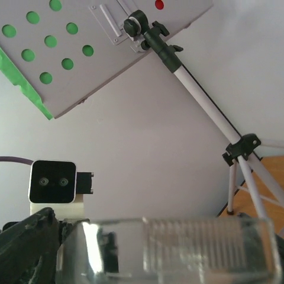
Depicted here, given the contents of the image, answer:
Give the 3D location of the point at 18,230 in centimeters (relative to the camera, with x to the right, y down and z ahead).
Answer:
(-3.8, 2.7, 7.1)

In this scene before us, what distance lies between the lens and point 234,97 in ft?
2.36

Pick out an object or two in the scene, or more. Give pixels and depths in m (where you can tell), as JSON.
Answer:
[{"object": "green sheet", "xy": [6, 56], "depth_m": 0.355}, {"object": "cover", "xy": [178, 249]}]

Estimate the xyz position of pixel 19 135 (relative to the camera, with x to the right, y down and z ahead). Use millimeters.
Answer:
(-335, -17, 627)

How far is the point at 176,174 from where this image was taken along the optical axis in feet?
2.50

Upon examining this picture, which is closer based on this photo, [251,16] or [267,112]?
[251,16]

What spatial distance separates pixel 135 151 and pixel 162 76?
276mm

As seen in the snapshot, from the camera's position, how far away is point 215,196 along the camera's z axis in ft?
2.61

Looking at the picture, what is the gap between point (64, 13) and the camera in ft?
1.26

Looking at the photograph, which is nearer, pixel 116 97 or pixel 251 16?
pixel 251 16

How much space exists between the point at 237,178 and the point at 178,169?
226mm

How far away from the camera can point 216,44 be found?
63.4cm

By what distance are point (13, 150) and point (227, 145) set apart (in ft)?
2.26

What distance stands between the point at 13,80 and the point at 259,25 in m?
0.52

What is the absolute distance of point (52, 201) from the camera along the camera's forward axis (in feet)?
0.71

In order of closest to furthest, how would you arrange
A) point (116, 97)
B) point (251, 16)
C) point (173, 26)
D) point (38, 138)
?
point (173, 26)
point (251, 16)
point (38, 138)
point (116, 97)

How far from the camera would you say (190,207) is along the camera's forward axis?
0.76 meters

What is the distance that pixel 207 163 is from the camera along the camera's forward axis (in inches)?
31.64
